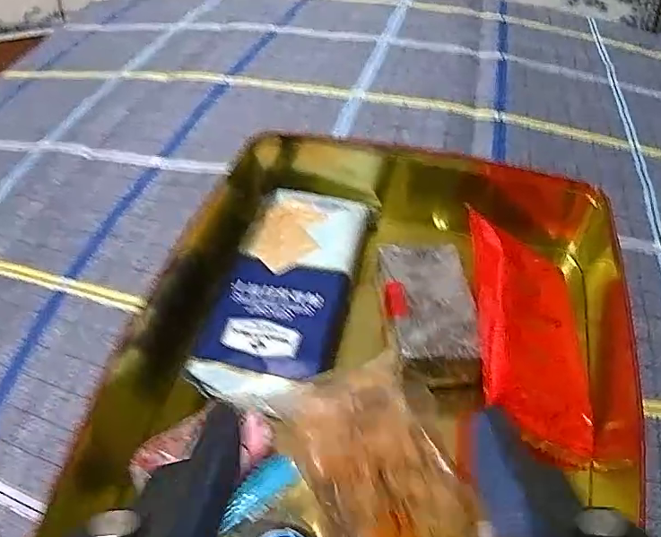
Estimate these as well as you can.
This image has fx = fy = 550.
Input: I want to know how far pixel <329, 437> is from the camera. Report lengths in centimetres. Number only.
Output: 18.0
Input: distance from camera to pixel <440, 455> in centimetres? Number only.
Output: 17.1
Input: Depth of pixel <164, 23> from the viewer in centimetres? Number only.
Output: 50.8
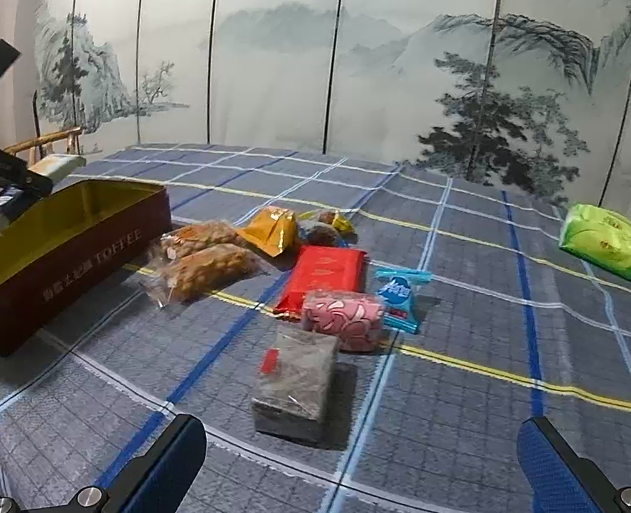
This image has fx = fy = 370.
Input: I want to know how far pixel <112, 84> is from the camera. Report lengths in centimetres. Number only.
Output: 149.7
Input: distance from camera to pixel <521, 112> in centimetres? Number only.
Output: 94.7
Input: Depth of pixel <508, 274> from the viewer in centimetres? Number only.
Output: 33.7
